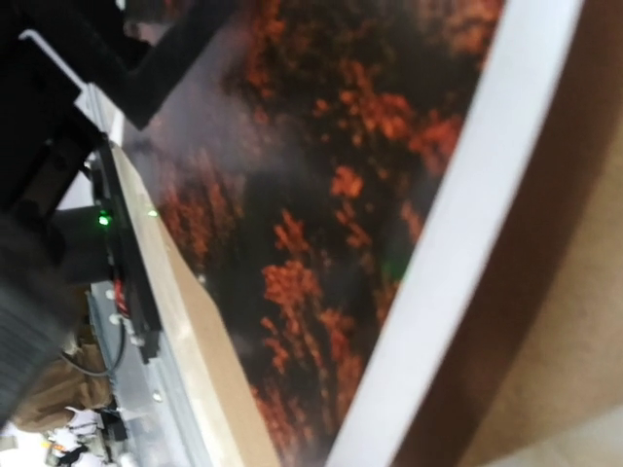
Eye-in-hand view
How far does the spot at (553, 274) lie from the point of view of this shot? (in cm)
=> In this image, the depth of the spot at (553, 274) is roughly 6.1 cm.
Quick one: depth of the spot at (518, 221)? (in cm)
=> The range from the camera to the spot at (518, 221) is 6.3 cm.
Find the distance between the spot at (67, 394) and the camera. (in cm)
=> Relative to the camera, the spot at (67, 394) sits at a depth of 235.9 cm.
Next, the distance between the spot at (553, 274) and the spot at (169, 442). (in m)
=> Between the spot at (553, 274) and the spot at (169, 442), the distance is 0.375 m.
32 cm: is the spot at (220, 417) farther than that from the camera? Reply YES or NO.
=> NO
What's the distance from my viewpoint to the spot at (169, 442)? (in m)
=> The estimated depth of the spot at (169, 442) from the camera is 0.369 m.
